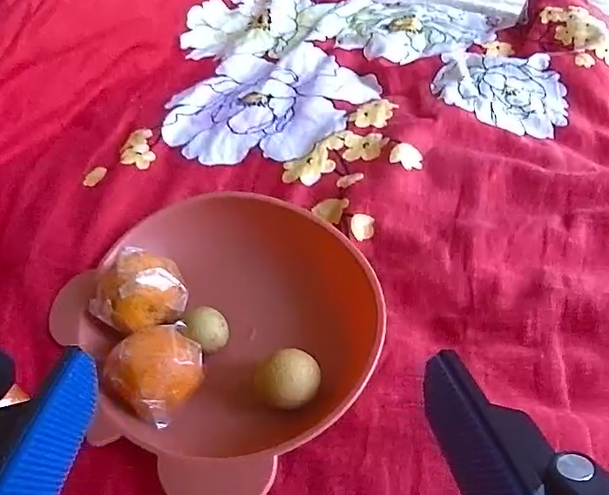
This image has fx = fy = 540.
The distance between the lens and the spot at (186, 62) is 45.6 centimeters.
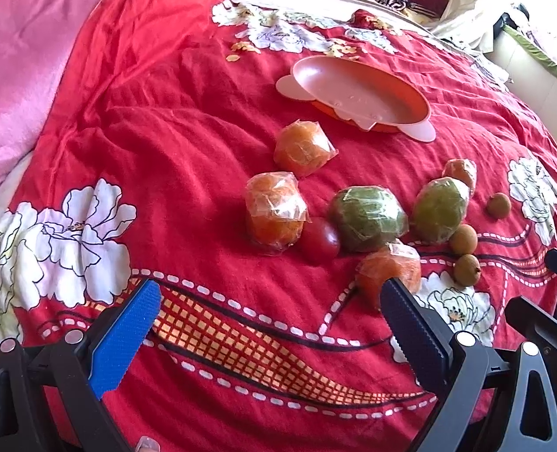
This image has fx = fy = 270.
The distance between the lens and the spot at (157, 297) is 10.8 centimeters.
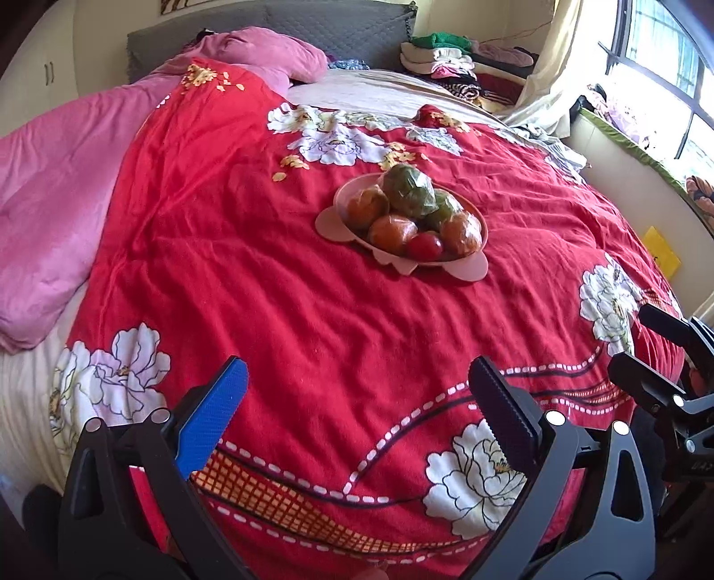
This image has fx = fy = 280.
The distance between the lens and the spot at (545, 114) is 116.4 centimeters.
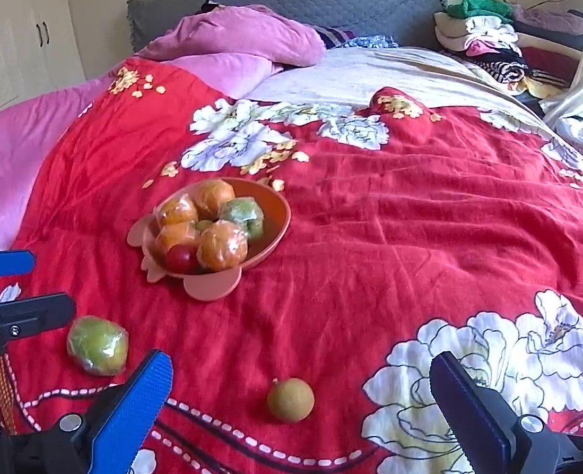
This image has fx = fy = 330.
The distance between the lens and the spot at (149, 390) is 9.0 centimeters.
